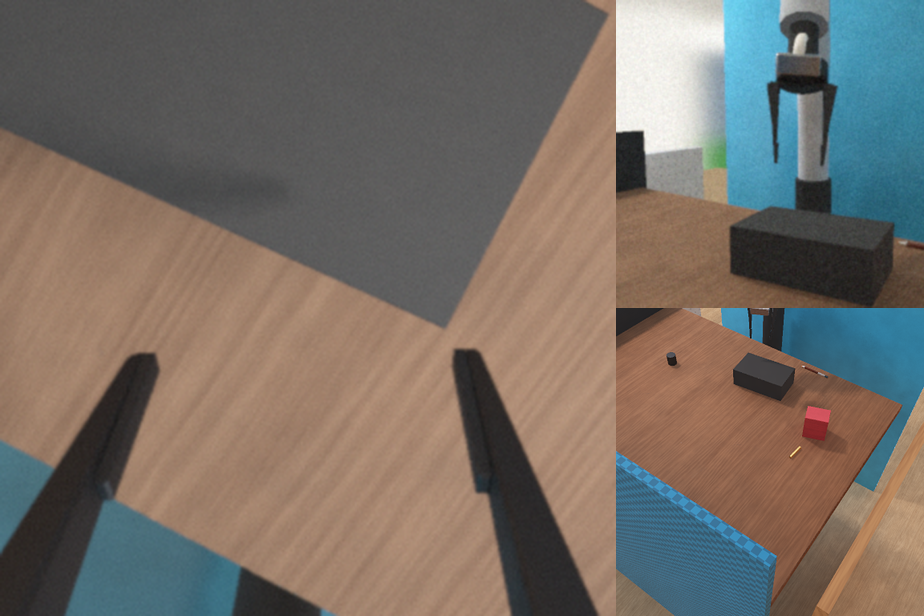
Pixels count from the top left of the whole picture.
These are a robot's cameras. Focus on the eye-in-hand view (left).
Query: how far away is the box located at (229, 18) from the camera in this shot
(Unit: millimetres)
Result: 162 mm.
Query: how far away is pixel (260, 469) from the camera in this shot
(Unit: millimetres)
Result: 267 mm.
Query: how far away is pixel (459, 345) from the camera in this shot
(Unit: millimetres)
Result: 250 mm.
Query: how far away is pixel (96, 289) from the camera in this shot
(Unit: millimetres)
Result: 248 mm.
